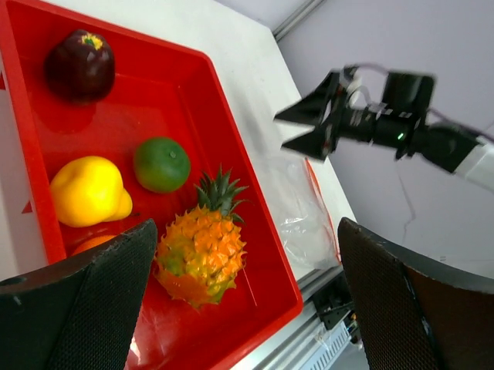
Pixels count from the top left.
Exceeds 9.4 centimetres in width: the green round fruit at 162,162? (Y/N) N
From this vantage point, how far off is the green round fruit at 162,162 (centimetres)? 37.5 centimetres
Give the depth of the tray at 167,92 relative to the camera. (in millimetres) 506 millimetres
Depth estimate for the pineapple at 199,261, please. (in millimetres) 309 millimetres
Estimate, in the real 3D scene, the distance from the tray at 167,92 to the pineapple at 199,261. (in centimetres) 31.6 centimetres
